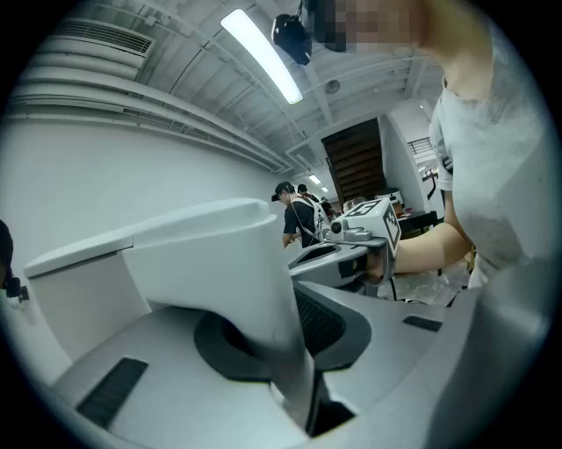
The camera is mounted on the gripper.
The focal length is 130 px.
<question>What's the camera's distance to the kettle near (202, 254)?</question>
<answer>6 centimetres</answer>
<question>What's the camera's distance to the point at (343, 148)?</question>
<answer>272 centimetres</answer>
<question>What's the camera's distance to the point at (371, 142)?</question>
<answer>244 centimetres</answer>
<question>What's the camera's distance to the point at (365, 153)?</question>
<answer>269 centimetres</answer>
